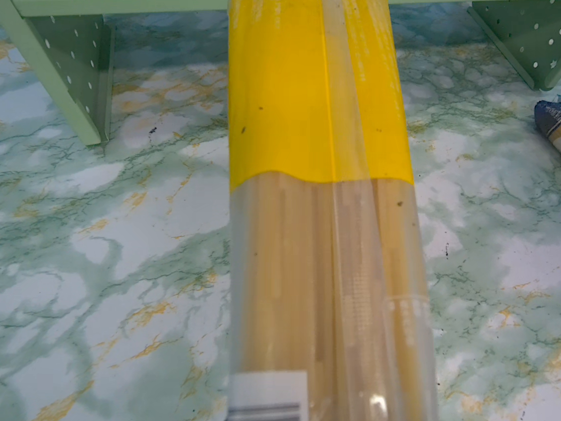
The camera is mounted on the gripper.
- Please report the distance between the lens and the spot at pixel (171, 272). Give it in cm. Tell me briefly.
- It's about 26.3 centimetres away.
- Could you figure out which of the spot at pixel (464, 98) and the spot at pixel (63, 298) is farther away? Tell me briefly.
- Farther: the spot at pixel (464, 98)
- what is distance between the spot at pixel (114, 291) and the spot at pixel (485, 379)
Give it in cm. Tell me briefly.
- Roughly 26.9 centimetres in a straight line.
- camera to the spot at pixel (21, 152) distance pls
Give it in cm. Tell me briefly.
- 31.8 centimetres from the camera.
